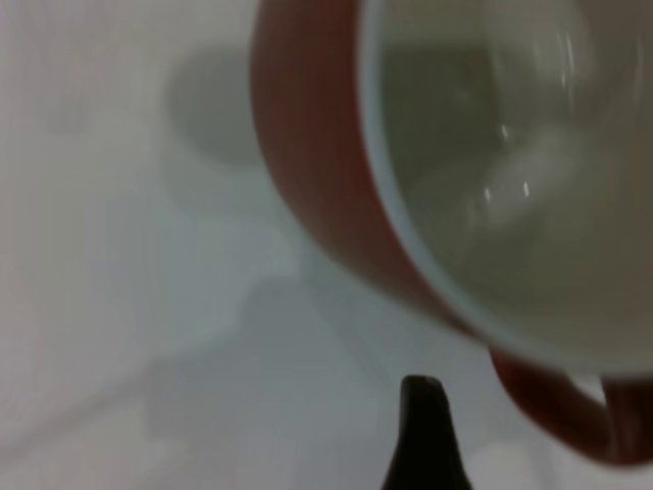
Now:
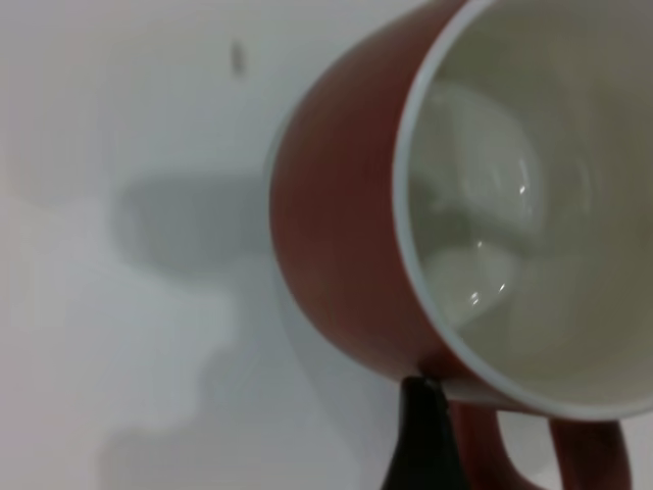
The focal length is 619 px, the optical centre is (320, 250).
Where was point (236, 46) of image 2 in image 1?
out of view
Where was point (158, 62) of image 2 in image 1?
out of view
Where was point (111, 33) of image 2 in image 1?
out of view
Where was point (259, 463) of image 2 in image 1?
out of view
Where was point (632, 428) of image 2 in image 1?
out of view
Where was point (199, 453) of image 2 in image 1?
out of view
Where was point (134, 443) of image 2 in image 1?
out of view
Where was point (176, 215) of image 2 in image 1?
out of view
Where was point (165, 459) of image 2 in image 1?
out of view
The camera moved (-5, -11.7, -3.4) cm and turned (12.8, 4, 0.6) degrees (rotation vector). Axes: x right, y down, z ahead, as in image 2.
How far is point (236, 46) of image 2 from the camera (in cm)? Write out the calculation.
Same point in image 1: out of view, so can't triangulate
Depth by eye ≈ 17.4 cm
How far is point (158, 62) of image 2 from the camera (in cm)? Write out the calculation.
Same point in image 1: out of view, so can't triangulate
Depth by eye ≈ 16.9 cm
